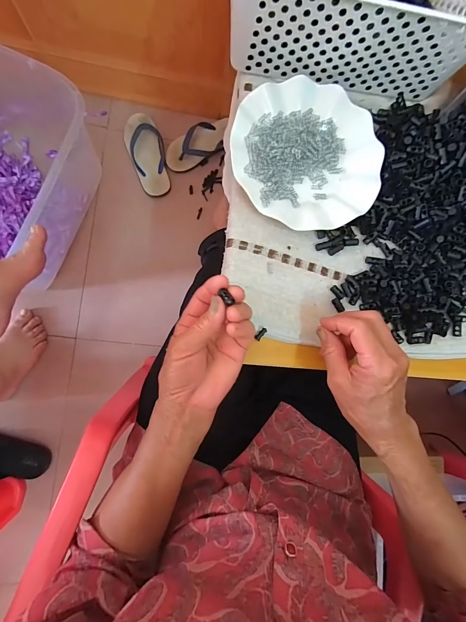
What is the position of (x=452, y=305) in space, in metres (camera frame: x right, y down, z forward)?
(0.275, -0.006, 0.372)

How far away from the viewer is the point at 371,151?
36.9 cm

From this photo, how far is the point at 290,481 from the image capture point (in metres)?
0.388

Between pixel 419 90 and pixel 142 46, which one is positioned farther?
pixel 142 46

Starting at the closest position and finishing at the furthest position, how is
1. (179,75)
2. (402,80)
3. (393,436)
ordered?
1. (393,436)
2. (402,80)
3. (179,75)

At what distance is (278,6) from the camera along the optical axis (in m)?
0.289

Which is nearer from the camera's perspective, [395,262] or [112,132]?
[395,262]

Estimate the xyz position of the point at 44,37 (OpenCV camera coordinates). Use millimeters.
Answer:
(-432, -627, 683)

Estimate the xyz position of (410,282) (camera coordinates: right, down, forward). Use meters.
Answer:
(0.214, -0.034, 0.359)

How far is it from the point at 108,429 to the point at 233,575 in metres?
0.199

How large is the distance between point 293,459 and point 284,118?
443 mm

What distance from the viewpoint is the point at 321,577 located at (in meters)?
0.273

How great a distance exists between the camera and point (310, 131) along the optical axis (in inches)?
14.44

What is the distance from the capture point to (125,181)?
82.3 cm

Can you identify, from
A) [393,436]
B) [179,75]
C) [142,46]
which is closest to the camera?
[393,436]

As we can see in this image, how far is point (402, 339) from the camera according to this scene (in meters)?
0.367

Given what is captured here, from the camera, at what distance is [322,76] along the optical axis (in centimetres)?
36.9

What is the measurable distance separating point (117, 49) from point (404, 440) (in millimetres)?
965

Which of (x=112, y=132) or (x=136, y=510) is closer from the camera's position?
(x=136, y=510)

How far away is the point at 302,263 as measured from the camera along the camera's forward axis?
364mm

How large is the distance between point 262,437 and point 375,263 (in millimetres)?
280

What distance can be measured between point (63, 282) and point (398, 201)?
2.518 feet

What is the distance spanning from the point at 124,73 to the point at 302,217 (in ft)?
2.417
